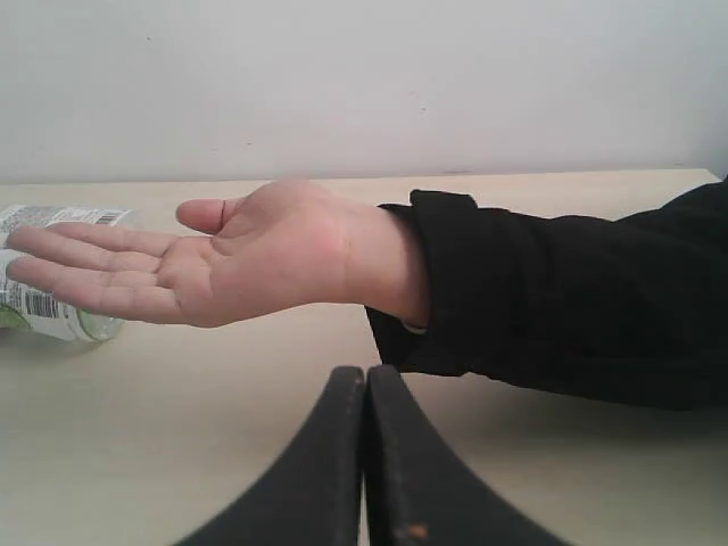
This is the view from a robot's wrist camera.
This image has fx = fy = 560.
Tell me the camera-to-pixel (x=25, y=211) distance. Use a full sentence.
The estimated depth of pixel (x=25, y=211) from the camera is 0.477 m.
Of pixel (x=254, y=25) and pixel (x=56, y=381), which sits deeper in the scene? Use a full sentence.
Seen from the camera, of pixel (x=254, y=25) and pixel (x=56, y=381) the further one is pixel (x=254, y=25).
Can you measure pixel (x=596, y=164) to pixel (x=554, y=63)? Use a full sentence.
distance from pixel (x=596, y=164) to pixel (x=554, y=63) is roughly 0.146 m
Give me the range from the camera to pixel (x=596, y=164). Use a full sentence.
The camera is separated from pixel (x=596, y=164) by 0.685 m.
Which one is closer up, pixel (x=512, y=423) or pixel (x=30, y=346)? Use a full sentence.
Looking at pixel (x=512, y=423) and pixel (x=30, y=346), what sits nearer the lens is pixel (x=512, y=423).
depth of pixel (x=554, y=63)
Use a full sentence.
Pixel (x=554, y=63) sits 0.608 m from the camera.
